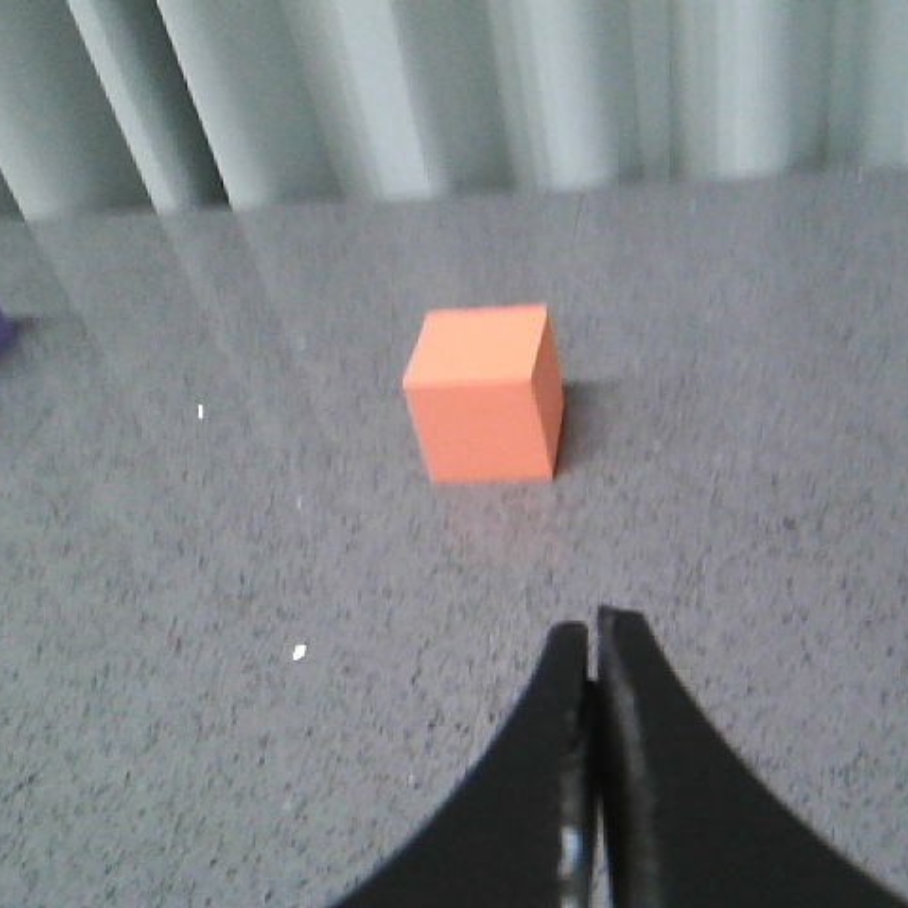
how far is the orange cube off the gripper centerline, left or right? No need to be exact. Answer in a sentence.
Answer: Compared with the fingertips, the orange cube sits off to the side by 50 mm to the left.
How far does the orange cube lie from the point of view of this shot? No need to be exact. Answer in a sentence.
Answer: The orange cube has a depth from the camera of 412 mm.
